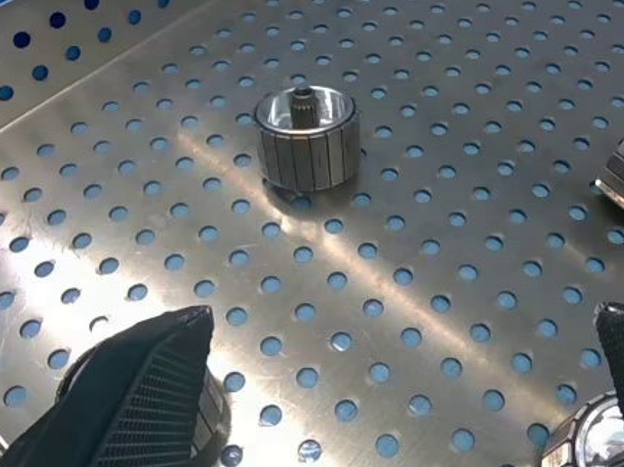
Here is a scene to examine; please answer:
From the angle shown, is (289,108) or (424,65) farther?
(424,65)

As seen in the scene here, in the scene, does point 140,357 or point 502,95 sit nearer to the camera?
point 140,357

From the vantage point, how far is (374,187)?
21.6 cm

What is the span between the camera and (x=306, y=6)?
278 millimetres

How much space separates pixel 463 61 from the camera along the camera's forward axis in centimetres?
25.6

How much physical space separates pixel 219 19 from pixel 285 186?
0.109m

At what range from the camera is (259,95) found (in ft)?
0.803

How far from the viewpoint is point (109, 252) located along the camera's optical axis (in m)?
0.203

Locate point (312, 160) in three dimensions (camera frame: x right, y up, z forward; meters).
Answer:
(0.000, 0.025, 0.201)

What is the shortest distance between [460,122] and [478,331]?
0.305 feet

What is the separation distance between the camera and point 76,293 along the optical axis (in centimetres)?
19.4

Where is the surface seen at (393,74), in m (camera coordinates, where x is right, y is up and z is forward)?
(0.036, 0.070, 0.251)

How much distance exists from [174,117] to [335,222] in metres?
0.083

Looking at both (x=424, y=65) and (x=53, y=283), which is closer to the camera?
(x=53, y=283)

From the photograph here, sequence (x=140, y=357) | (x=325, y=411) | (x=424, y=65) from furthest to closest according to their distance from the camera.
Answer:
(x=424, y=65) → (x=325, y=411) → (x=140, y=357)

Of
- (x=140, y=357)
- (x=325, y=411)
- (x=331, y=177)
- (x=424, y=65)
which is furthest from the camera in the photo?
(x=424, y=65)

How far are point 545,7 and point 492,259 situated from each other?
0.500 feet

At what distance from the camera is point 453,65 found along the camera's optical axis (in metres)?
0.255

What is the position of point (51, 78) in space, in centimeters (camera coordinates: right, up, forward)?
(-10.7, 6.4, 24.1)

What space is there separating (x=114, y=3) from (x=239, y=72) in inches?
2.27

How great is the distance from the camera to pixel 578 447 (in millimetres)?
139

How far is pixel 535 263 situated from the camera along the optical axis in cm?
19.8

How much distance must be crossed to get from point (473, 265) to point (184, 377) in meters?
0.132
